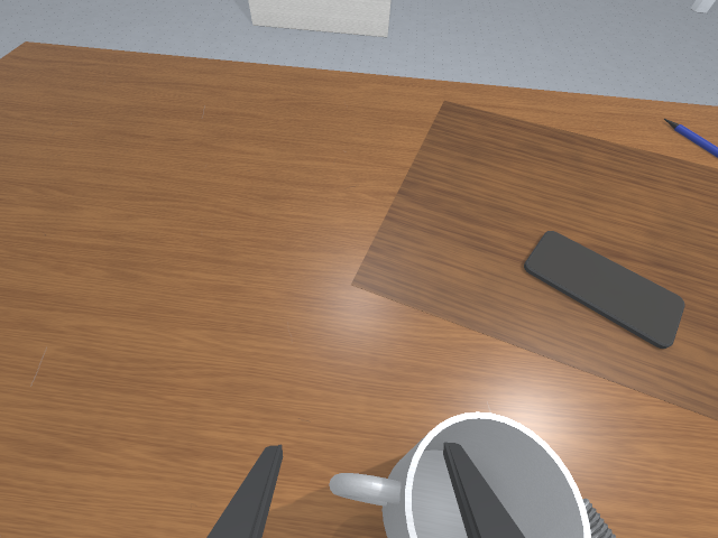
(1) In gripper-forward terms, how far away is the phone at (607, 288) from the tips? Measure in mm.
Solution: 215 mm
(2) How far are the gripper fingertips from the mug at (503, 465)? Measure in mm.
Solution: 125 mm
(3) What translation of the gripper, in its own frame, lands the fingertips on pixel (206, 225)? Measure in mm.
Solution: left by 170 mm; up by 48 mm; forward by 272 mm
(4) The distance from the gripper fingertips to pixel (113, 285) is what? Measure in mm.
Solution: 319 mm
(5) How far is pixel (236, 380) in front of your fingers, counting only the direction they point? Measure in mm.
Solution: 141 mm
(6) From the jaws, how far left or right is the phone at (607, 288)? Measure in mm.
Solution: right by 247 mm
(7) Tell me which way, left or right, the TCP should go for pixel (236, 380).
Solution: left
